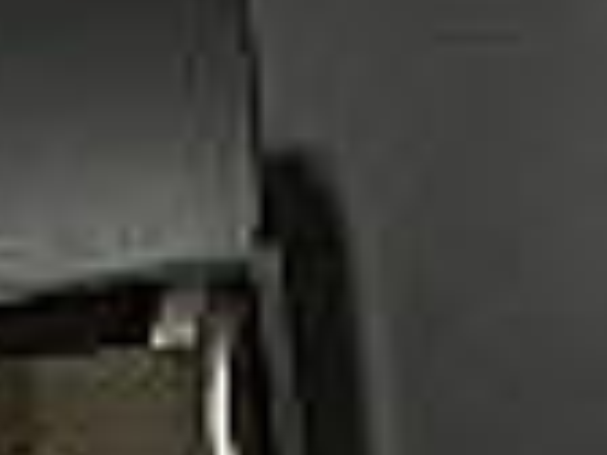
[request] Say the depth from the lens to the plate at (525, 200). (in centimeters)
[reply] Around 39.9 centimeters.
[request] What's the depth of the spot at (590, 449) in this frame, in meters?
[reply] Around 0.372 meters.
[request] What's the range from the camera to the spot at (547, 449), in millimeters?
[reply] Around 374 millimeters.
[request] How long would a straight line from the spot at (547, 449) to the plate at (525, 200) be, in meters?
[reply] Around 0.095 meters.
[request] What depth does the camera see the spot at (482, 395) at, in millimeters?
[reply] Around 381 millimeters.
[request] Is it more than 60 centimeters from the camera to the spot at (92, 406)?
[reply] No.
